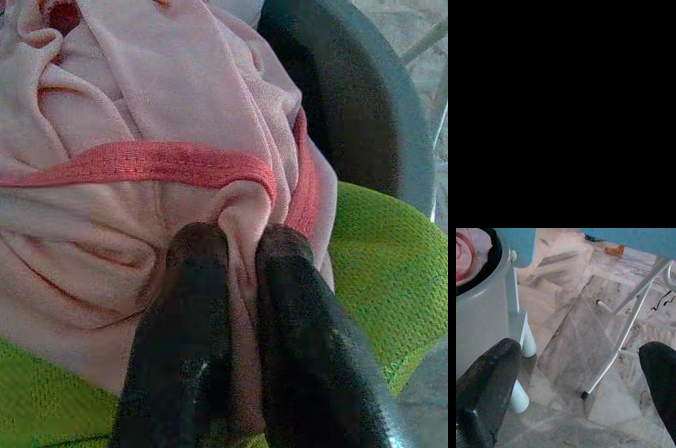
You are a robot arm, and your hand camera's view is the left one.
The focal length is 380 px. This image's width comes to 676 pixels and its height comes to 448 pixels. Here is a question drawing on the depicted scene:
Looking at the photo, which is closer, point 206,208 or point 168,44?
point 206,208

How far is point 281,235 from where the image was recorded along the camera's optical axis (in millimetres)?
89

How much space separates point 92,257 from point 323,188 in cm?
7.5

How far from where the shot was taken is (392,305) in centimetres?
9.9

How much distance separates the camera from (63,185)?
9.9 centimetres

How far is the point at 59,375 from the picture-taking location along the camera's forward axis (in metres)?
0.096

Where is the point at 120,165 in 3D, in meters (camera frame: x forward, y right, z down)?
(0.100, -0.028, -0.015)

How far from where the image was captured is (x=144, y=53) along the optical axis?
0.121m

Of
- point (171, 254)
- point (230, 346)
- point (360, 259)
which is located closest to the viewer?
point (230, 346)

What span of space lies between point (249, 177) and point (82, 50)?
0.077 meters

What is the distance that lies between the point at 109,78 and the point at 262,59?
0.066 metres

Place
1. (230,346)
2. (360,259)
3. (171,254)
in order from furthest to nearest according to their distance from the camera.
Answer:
(360,259) → (171,254) → (230,346)

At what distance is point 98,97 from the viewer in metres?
0.113

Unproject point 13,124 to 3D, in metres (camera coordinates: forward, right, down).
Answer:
(0.114, -0.065, -0.031)

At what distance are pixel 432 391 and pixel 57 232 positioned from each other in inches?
27.39

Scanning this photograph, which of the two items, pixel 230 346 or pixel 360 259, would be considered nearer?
pixel 230 346

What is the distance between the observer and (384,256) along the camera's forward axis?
10.8 centimetres

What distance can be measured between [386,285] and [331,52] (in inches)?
5.23

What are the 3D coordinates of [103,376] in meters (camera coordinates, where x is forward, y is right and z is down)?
(0.090, -0.029, 0.037)

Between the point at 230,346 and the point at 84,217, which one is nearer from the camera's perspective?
the point at 230,346

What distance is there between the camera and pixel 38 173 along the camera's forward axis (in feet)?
0.339

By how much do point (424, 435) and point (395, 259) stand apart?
2.068 ft

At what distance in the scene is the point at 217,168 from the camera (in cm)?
9.9
